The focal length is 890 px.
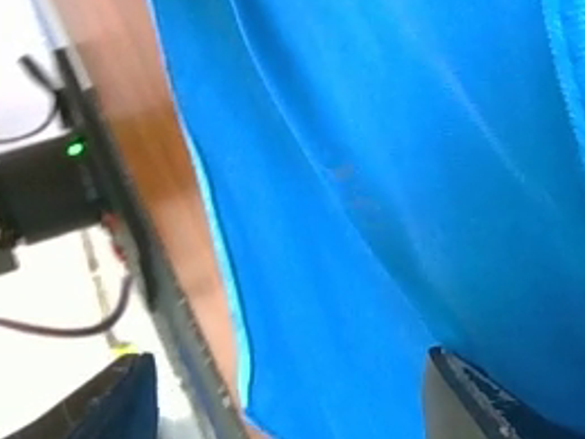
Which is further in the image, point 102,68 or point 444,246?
point 102,68

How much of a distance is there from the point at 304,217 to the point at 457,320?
0.070 metres

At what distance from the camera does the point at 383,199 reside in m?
0.152

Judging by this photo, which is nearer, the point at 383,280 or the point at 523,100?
the point at 523,100

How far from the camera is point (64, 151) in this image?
558mm

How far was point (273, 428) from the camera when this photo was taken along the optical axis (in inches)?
11.16

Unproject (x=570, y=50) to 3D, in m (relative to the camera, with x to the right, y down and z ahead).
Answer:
(0.026, -0.016, 0.084)

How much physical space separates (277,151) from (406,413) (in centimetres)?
6.9

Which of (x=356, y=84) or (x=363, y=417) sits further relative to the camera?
(x=363, y=417)

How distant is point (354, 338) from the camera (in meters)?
0.196

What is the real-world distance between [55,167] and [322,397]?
0.358 metres

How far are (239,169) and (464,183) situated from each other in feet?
0.428

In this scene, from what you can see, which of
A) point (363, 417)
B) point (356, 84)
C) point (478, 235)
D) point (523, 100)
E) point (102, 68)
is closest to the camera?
point (523, 100)

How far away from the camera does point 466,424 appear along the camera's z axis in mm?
117

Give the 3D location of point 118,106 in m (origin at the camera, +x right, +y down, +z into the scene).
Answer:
(-0.090, -0.058, 0.462)

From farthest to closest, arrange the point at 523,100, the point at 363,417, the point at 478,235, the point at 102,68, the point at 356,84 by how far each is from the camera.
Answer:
the point at 102,68 > the point at 363,417 > the point at 356,84 > the point at 478,235 > the point at 523,100

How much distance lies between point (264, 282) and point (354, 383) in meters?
0.059

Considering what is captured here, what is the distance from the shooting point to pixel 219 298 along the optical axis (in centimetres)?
36.3

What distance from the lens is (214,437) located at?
0.475 meters

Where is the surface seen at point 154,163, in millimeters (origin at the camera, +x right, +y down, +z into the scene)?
(-63, -26, 410)

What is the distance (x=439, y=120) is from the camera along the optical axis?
125 millimetres

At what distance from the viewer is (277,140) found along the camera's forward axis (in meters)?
0.207

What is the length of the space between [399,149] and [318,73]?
0.097 feet
